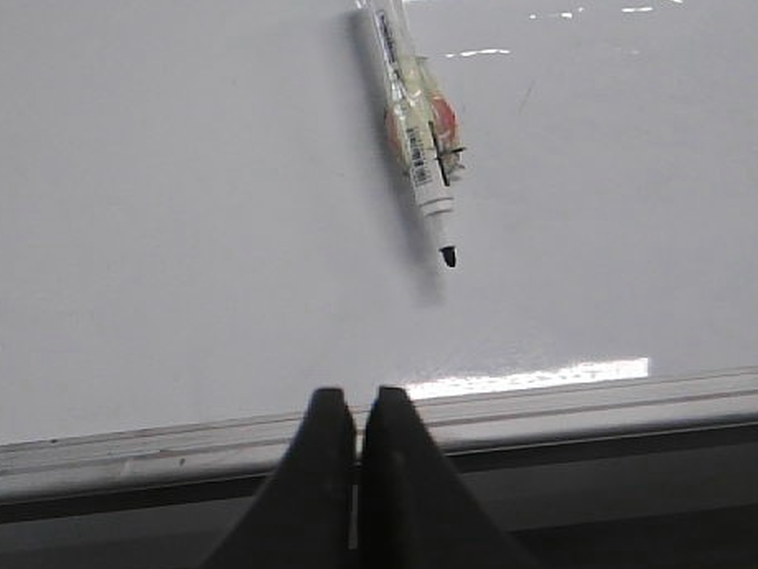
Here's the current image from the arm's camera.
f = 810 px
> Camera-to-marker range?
around 32.3 cm
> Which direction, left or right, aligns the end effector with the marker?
right
